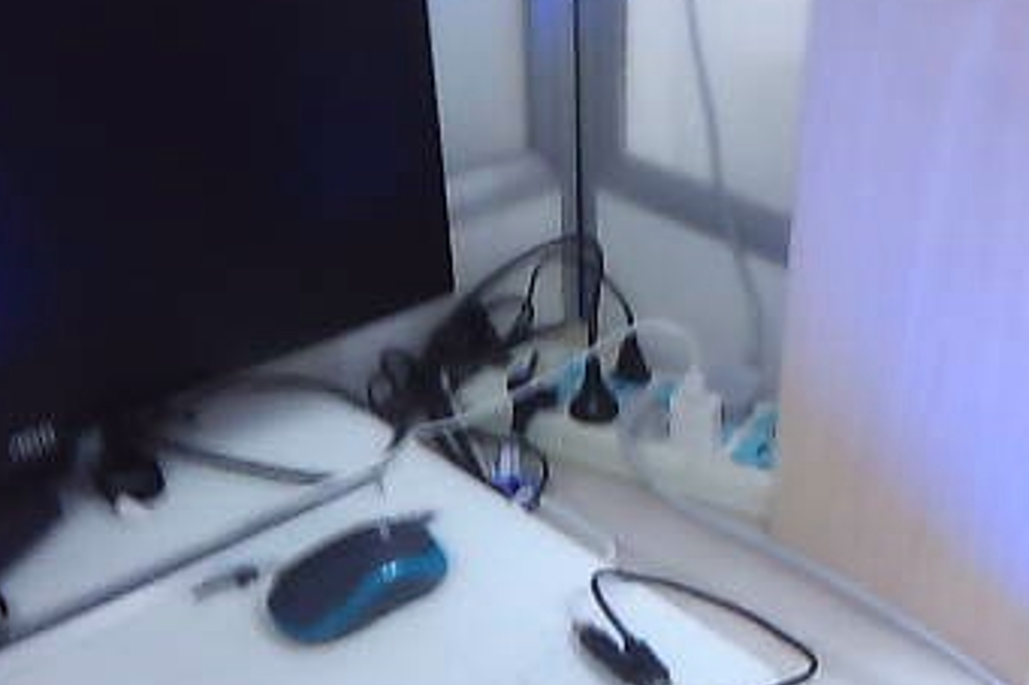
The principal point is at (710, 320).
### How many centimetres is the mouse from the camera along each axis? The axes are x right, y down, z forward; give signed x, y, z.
(-18.5, 13.5, 73.8)

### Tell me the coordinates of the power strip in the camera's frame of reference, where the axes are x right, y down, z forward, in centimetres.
(0.4, 9.6, 94.1)

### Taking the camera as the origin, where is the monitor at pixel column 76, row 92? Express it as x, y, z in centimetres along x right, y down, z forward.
(-31.2, -11.3, 67.9)

